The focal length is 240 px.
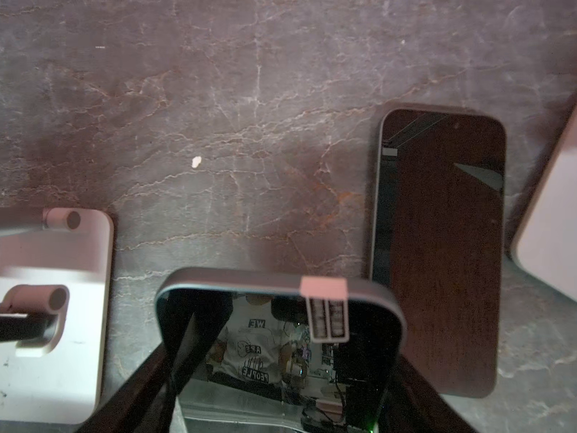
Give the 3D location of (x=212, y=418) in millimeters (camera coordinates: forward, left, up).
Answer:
(93, 30, -73)

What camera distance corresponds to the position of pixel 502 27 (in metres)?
0.164

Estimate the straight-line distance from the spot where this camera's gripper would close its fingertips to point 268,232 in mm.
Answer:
64

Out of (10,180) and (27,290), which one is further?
(10,180)

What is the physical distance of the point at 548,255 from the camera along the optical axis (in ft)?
0.484

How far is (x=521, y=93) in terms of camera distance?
0.161 meters

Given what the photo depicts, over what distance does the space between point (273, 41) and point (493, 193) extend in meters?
0.157

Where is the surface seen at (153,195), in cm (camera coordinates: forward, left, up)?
(14.4, 8.4, 1.2)

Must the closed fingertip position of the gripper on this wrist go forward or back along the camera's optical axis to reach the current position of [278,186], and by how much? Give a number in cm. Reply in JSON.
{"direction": "forward", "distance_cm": 5.3}

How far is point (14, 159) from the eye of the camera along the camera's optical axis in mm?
141

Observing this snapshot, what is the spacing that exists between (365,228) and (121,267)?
5.85 inches

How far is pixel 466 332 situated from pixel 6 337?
20.7 cm

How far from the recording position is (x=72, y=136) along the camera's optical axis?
14.4 cm

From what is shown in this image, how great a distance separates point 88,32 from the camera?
0.149m

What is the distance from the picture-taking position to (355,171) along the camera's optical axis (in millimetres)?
151

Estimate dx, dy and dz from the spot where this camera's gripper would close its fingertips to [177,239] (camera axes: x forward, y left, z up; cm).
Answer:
(4.8, 5.9, 3.5)

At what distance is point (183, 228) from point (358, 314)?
11.3cm

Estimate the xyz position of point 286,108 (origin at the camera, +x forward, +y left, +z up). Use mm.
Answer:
(152, 2, 64)

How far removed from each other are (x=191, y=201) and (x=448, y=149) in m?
0.153

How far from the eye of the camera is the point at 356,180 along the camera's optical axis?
151 mm

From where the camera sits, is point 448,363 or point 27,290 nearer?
point 27,290

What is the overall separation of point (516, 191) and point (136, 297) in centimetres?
23.6

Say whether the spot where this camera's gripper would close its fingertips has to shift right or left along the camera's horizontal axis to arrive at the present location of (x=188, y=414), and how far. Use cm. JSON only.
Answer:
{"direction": "left", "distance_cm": 3.0}

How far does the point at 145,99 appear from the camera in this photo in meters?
0.148
